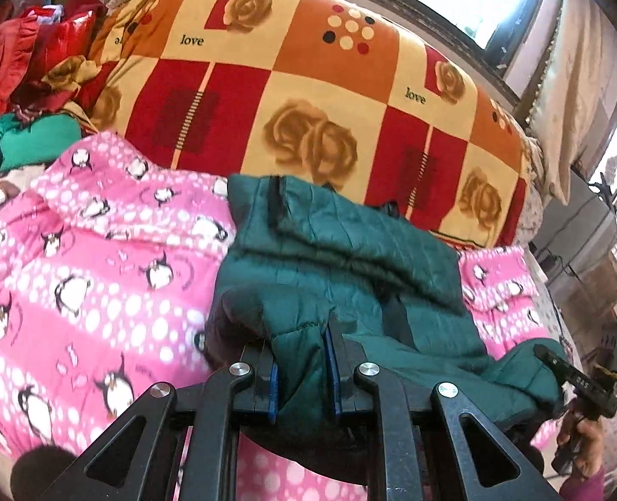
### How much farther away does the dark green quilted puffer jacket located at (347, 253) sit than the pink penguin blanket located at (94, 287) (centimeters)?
The gap is 12.5 centimetres.

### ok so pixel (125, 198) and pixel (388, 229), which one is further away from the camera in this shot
It's pixel (388, 229).

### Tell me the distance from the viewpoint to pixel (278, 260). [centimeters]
The depth is 31.9 centimetres.

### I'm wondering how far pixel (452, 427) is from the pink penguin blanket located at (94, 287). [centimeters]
~31.7 centimetres

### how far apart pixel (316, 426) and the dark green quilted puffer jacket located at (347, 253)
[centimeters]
About 26.6 centimetres.

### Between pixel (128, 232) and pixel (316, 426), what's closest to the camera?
pixel (316, 426)

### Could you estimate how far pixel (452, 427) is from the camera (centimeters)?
About 4.9 centimetres from the camera.

